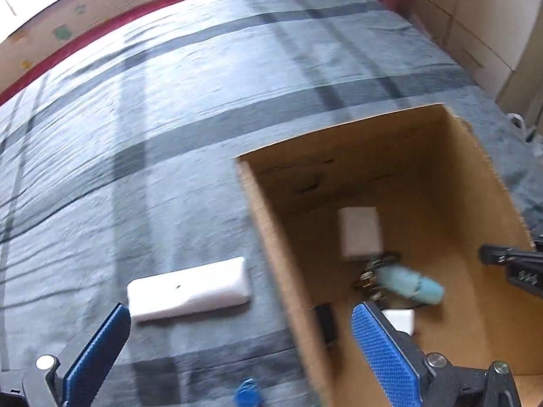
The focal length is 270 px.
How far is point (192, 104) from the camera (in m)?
0.384
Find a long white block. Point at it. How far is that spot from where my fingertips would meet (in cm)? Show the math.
Where the fingertips would meet: at (238, 297), depth ≈ 13.1 cm
Long white block: at (188, 293), depth ≈ 26.0 cm
Forward = object depth − fingertip depth = 26.0 − 13.1 = 12.9 cm
Right of the fingertips ≈ -5.1 cm
Down from the fingertips ≈ 3.1 cm
Straight-line distance = √(forward² + right² + down²) = √(12.9² + (-5.1)² + 3.1²) = 14.2 cm
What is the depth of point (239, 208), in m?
0.301
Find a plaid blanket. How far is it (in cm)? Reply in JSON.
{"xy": [111, 135], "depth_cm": 39.1}
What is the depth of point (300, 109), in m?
0.344
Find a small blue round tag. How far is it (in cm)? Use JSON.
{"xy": [249, 394], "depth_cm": 22.2}
